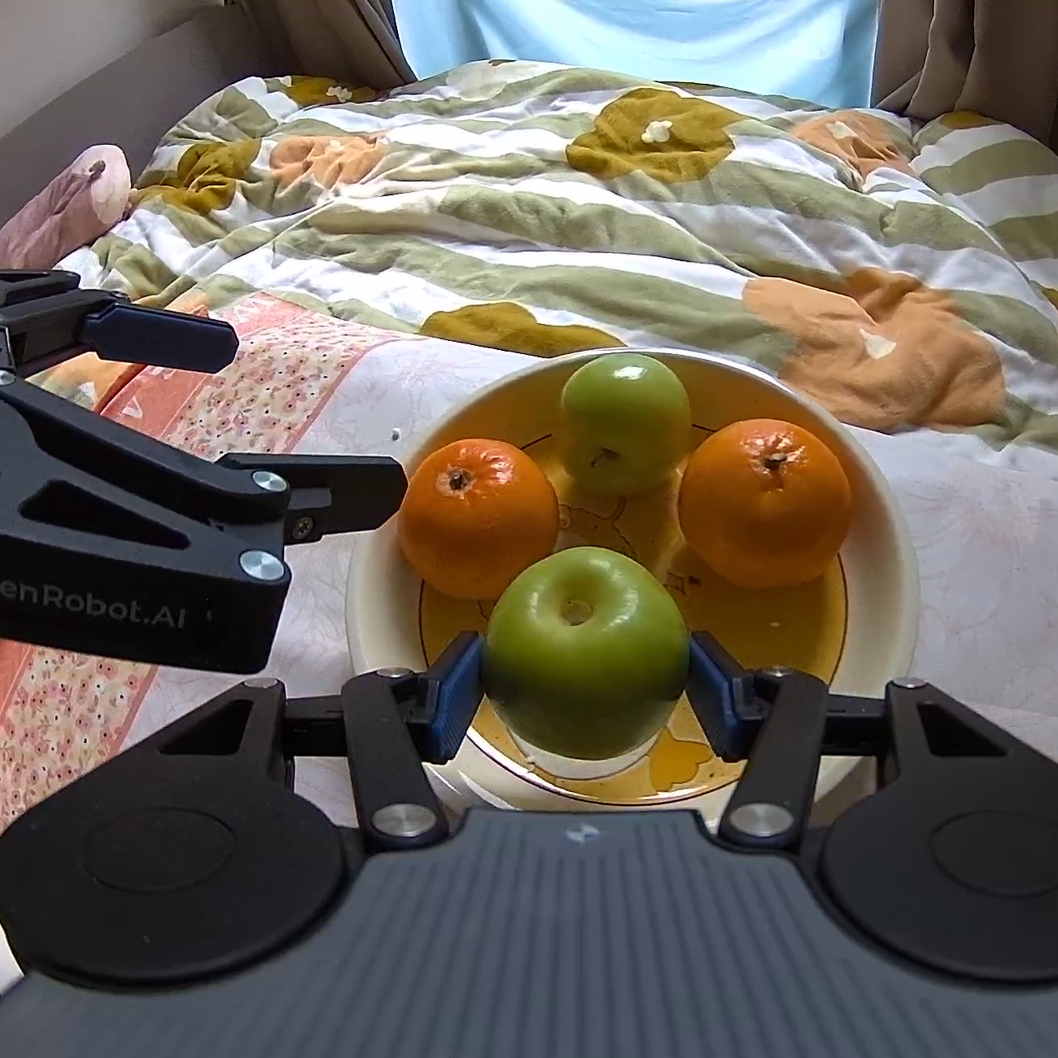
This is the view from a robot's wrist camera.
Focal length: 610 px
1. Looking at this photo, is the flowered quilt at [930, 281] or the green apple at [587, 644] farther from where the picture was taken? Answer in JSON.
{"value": "flowered quilt"}
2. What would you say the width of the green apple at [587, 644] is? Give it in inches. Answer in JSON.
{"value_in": 1.7}
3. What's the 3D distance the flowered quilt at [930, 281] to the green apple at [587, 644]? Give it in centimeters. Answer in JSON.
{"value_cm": 65.8}
